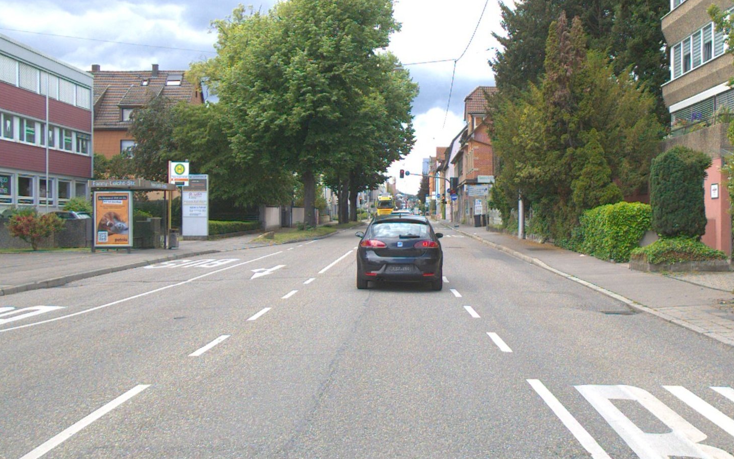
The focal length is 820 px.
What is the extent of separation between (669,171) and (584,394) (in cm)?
1414

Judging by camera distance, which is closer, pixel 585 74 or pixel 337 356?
pixel 337 356

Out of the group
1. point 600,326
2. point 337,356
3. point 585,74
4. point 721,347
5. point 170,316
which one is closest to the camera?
point 337,356

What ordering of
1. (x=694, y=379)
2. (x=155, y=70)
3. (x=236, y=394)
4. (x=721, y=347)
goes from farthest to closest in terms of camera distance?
(x=155, y=70)
(x=721, y=347)
(x=694, y=379)
(x=236, y=394)

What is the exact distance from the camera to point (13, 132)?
47.3m

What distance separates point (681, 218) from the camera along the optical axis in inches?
768

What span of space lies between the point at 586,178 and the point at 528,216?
13385mm

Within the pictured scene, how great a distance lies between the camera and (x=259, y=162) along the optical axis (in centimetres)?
5598

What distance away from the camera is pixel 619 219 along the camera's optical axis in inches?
902

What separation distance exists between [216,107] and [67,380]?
172ft

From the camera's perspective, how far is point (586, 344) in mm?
9528

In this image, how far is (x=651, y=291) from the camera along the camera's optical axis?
15.5m

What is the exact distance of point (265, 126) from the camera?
47.3 metres

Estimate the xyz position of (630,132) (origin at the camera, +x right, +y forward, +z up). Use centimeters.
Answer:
(878, 2682, 306)

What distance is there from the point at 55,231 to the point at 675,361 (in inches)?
1094

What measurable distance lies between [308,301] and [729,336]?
22.6 ft

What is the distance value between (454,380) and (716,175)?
559 inches

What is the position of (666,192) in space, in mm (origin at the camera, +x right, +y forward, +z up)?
(7308, 19584, 859)

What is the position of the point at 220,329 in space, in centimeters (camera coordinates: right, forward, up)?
(-194, 1100, -126)

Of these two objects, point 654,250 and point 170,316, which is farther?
point 654,250

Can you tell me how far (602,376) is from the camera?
772 centimetres

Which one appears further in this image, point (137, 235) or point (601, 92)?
point (137, 235)

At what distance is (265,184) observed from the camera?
55219mm
